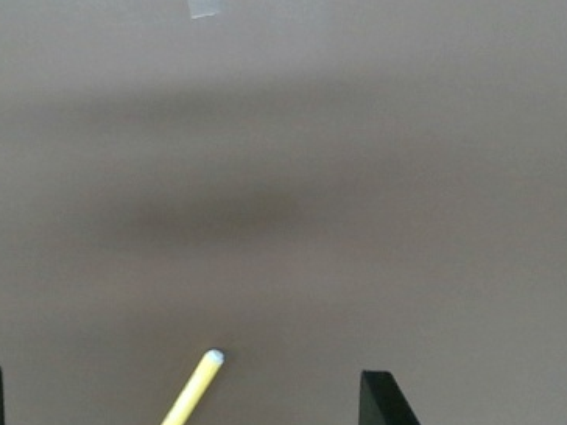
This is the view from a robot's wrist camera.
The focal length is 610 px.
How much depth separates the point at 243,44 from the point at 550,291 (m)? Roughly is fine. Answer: 0.10 meters.
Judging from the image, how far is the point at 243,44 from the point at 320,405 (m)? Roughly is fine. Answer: 0.33 meters.
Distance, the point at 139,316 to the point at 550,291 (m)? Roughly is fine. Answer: 0.35 meters.
